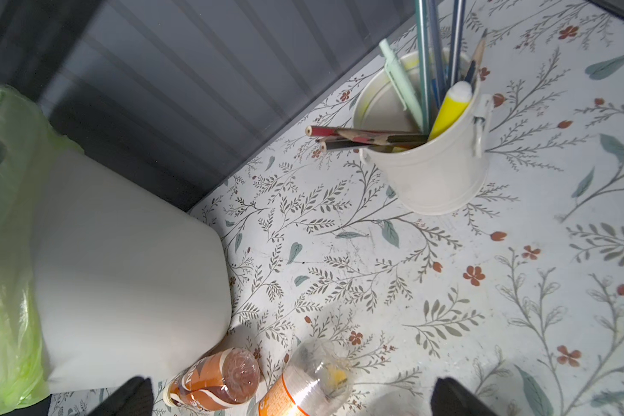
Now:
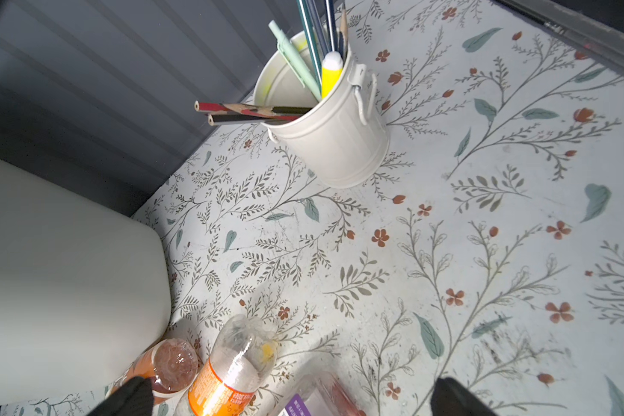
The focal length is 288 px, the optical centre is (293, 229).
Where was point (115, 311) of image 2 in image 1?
[184, 315]
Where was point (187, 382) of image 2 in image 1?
[250, 394]
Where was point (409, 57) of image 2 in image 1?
[515, 78]
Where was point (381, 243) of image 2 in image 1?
[475, 282]
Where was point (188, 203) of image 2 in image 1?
[248, 207]
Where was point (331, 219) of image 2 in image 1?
[414, 247]
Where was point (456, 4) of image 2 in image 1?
[579, 23]
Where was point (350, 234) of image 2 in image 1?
[437, 266]
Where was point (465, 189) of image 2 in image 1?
[585, 236]
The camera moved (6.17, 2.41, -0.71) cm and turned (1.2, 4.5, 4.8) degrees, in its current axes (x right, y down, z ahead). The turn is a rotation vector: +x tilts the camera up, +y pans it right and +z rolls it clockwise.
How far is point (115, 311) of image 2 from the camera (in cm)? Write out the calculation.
Match in image 1: (184, 315)
Lens distortion: small
Without the rotation = (184, 315) rotated by (-1.2, -4.5, -4.8) degrees = (165, 335)
Disparity in x = 165 - 115 = 50 px
Pixels from centre = 165 - 293 = -128 px
Depth = (focal length * move right - pixels from centre * move ahead) / disparity = (288 * 6.17 - (-128) * (-0.71)) / 50 = (1776.96 - 90.88) / 50 = 1686.08 / 50 = 33.7 cm
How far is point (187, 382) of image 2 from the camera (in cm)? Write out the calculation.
Match in image 1: (250, 394)
Lens distortion: small, but non-square pixels can throw off triangulation
Estimated depth ≈ 32.9 cm
